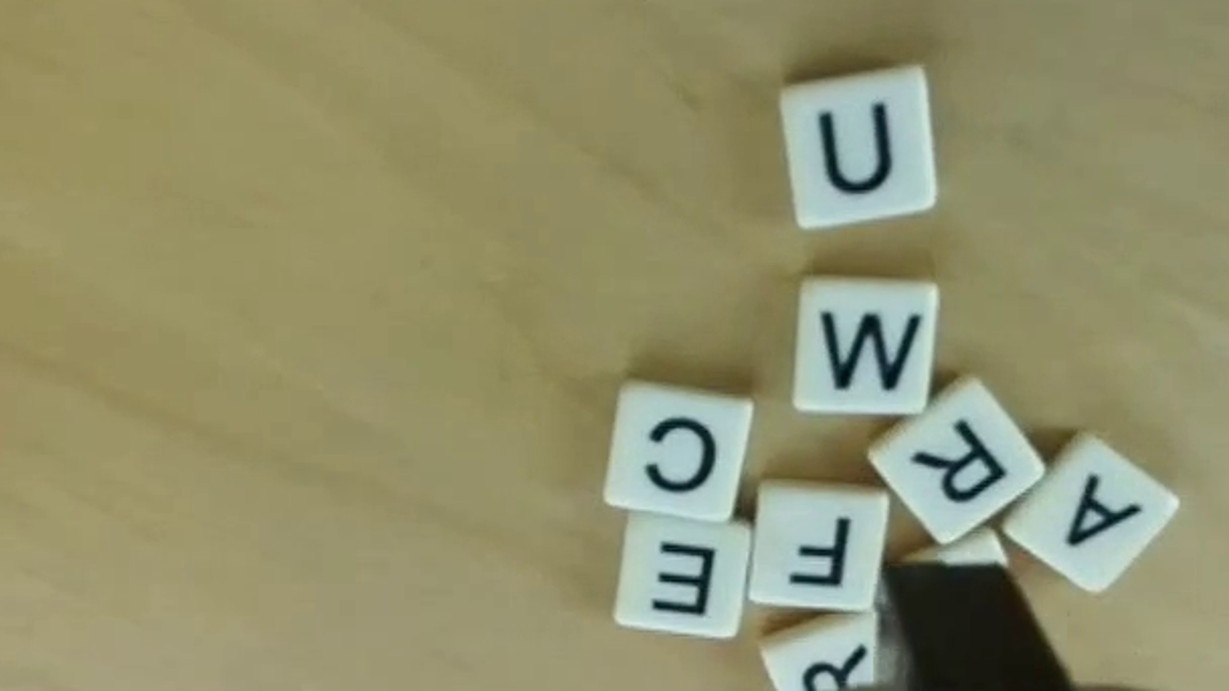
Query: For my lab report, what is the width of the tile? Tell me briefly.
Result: Something like 0.019 m.
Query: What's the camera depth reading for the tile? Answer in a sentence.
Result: The depth is 0.213 m.
